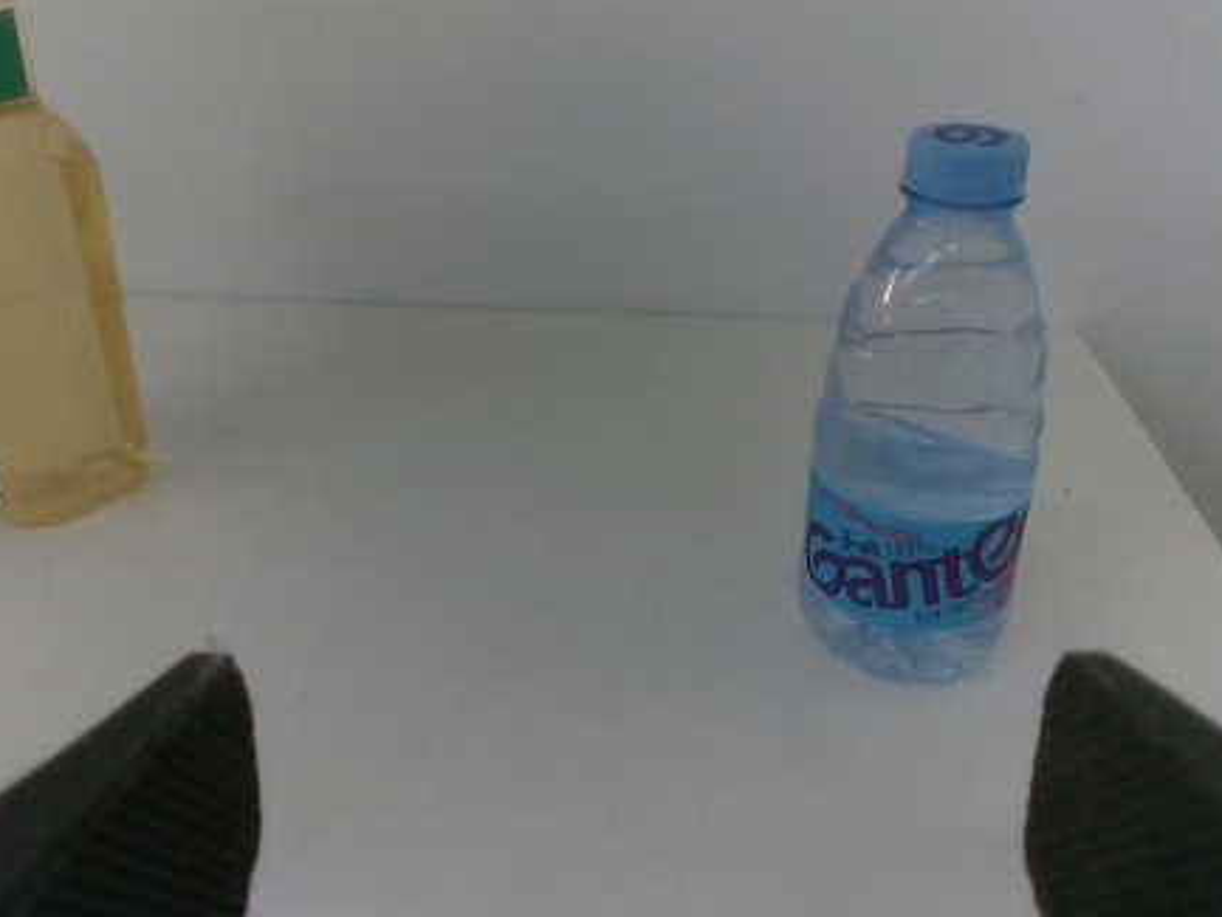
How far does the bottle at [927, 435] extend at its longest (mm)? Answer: Approximately 162 mm.
